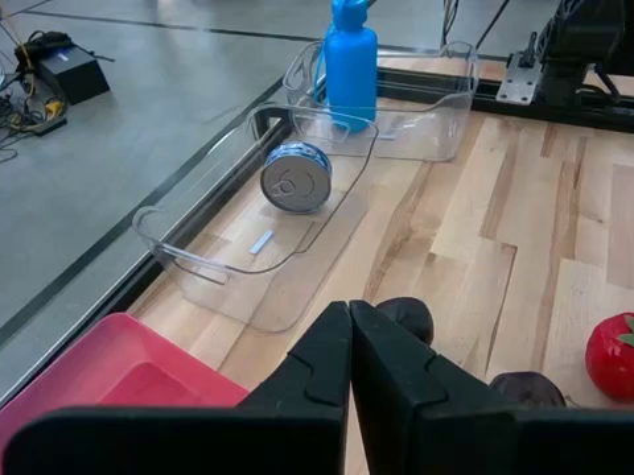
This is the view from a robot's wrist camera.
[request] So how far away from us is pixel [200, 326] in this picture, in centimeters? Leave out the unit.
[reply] 44.0
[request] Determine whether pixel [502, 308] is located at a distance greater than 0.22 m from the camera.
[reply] Yes.
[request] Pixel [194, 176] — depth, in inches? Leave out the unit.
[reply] 82.5
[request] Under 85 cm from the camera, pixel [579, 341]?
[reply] Yes.
